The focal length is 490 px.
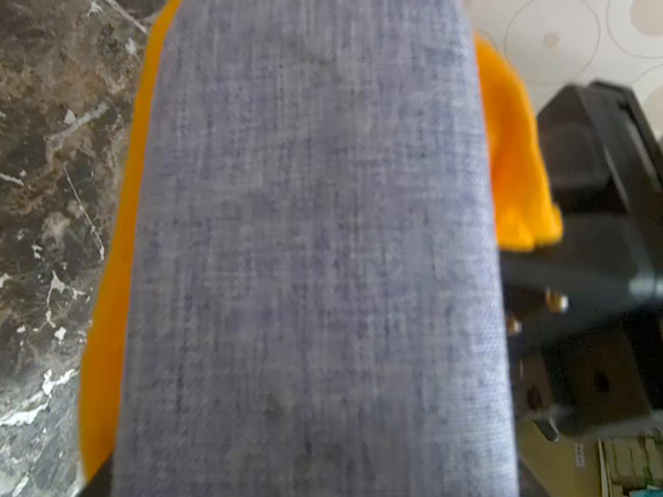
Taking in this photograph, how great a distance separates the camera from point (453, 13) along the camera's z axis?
83 millimetres

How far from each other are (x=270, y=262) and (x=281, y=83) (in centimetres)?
2.7

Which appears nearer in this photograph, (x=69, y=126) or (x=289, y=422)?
(x=289, y=422)

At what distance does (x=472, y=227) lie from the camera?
7.6 cm

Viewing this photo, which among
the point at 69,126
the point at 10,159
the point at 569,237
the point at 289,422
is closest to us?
the point at 289,422

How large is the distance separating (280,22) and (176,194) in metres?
0.032

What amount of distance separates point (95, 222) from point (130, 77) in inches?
3.18

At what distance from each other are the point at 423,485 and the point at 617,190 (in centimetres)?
11.1

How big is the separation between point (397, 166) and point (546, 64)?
2.053 ft

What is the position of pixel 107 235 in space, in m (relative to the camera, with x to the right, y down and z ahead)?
(-0.113, -0.007, 0.243)

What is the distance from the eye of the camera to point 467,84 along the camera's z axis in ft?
0.264

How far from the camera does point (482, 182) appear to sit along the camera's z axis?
78mm

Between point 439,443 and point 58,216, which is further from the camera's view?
point 58,216

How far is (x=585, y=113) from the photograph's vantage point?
155 mm

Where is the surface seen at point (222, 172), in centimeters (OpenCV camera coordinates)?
(-1.7, -1.1, 7.6)

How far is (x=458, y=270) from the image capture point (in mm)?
74

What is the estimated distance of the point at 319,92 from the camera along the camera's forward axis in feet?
0.250

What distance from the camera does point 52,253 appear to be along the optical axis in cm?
21.7

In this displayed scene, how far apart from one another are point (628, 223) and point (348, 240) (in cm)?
10.2

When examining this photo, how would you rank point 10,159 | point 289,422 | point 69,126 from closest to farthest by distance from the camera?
point 289,422 → point 10,159 → point 69,126

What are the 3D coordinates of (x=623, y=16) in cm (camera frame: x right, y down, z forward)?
(33.4, -25.2, 55.5)

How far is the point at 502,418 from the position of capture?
0.074 metres

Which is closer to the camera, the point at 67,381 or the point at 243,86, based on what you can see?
the point at 243,86
